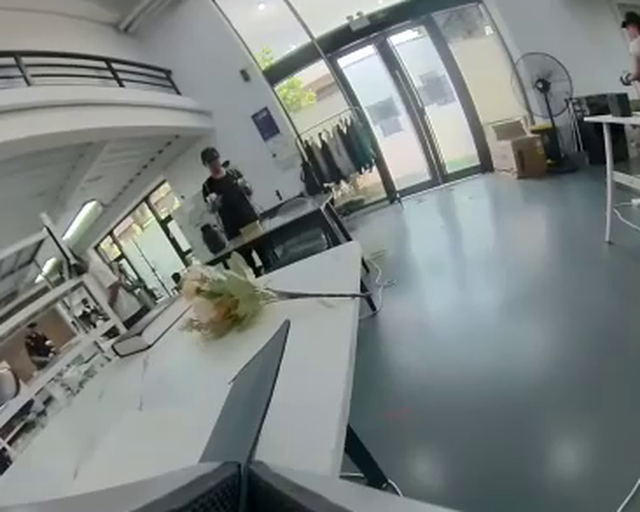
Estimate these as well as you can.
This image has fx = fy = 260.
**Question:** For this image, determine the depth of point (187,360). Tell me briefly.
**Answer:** 1.2 ft from the camera.

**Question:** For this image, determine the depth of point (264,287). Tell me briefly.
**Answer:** 1.3 ft from the camera.

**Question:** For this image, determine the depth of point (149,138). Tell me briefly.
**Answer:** 11.5 ft from the camera.

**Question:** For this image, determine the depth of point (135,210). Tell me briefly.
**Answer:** 15.2 ft from the camera.

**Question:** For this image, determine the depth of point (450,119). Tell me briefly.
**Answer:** 13.0 ft from the camera.

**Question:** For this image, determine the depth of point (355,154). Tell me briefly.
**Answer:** 13.0 ft from the camera.

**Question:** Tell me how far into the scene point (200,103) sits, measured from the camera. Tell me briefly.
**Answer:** 12.6 ft or so.

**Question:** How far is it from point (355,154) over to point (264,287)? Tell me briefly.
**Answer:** It's about 12.8 ft.

